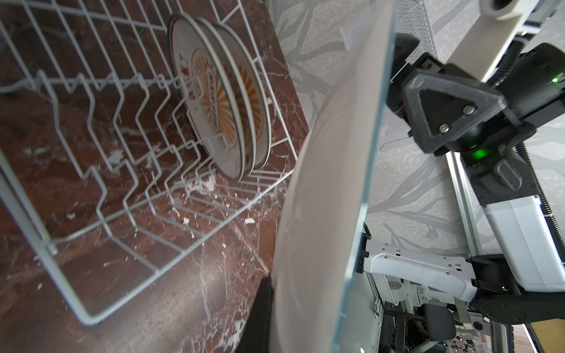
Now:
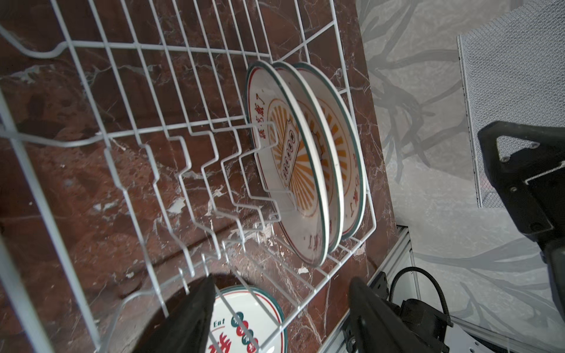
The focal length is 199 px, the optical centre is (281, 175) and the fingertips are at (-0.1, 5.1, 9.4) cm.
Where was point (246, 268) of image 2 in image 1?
[193, 217]
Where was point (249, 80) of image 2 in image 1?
[170, 37]
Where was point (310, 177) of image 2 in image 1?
[230, 113]
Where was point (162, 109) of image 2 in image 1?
[90, 66]
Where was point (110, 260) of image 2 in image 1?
[47, 201]
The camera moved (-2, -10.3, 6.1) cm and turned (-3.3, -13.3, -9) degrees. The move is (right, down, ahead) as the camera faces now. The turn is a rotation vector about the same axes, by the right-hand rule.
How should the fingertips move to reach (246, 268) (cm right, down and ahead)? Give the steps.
Match in image 1: (193, 217)
Lens distortion: small
Without the rotation = (193, 217) rotated by (3.3, 13.3, 9) degrees = (240, 193)
Parallax in y = 193 - 268 = -75 px
Pixels from centre = 193 - 175 = 18 px
Depth = (focal length * move down - pixels from centre * move ahead) / parallax = (199 * (-10.3) - 18 * 6.1) / (-75) = (-2049.7 - 109.8) / (-75) = -2159.5 / (-75) = 28.8 cm
Right of the camera ≈ -5.2 cm
Down from the camera ≈ 12.6 cm
From the fingertips = (right, down, depth) - fingertips = (-5.2, 12.6, 28.8) - (-0.1, 5.1, 9.4) = (-5.1, 7.5, 19.4) cm
Is that point where the fingertips would close? no
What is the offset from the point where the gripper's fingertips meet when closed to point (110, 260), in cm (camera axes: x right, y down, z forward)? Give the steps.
Match in image 1: (47, 201)
Lens distortion: small
Without the rotation = (47, 201) rotated by (3.3, 13.3, 9) degrees = (135, 159)
Parallax in y = 159 - 260 = -101 px
Pixels from centre = 159 - 175 = -16 px
Depth = (focal length * move down - pixels from centre * move ahead) / parallax = (199 * (-10.3) - (-16) * 6.1) / (-101) = (-2049.7 - (-97.6)) / (-101) = -1952.1 / (-101) = 19.3 cm
Right of the camera ≈ -16.7 cm
Down from the camera ≈ 7.7 cm
From the fingertips = (right, down, depth) - fingertips = (-16.7, 7.7, 19.3) - (-0.1, 5.1, 9.4) = (-16.6, 2.6, 9.9) cm
Is that point where the fingertips would close? no
